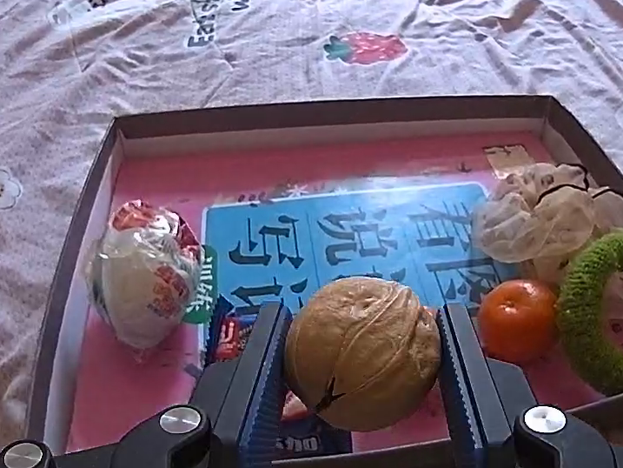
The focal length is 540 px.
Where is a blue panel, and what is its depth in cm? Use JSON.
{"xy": [343, 236], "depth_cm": 29.0}
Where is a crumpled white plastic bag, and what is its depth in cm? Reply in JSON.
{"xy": [539, 214], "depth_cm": 24.6}
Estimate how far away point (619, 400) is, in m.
0.19
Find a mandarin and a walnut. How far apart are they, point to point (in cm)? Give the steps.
Mandarin: at (519, 318), depth ≈ 21.9 cm
Walnut: at (362, 353), depth ≈ 10.0 cm
Difference in the image plane ≈ 7.1 cm
Depth difference = 21.9 - 10.0 = 11.9 cm
Total distance = sqrt(difference in the image plane^2 + depth difference^2) = sqrt(7.1^2 + 11.9^2) = 13.9 cm
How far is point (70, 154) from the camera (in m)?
0.32
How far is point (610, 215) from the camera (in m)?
0.26
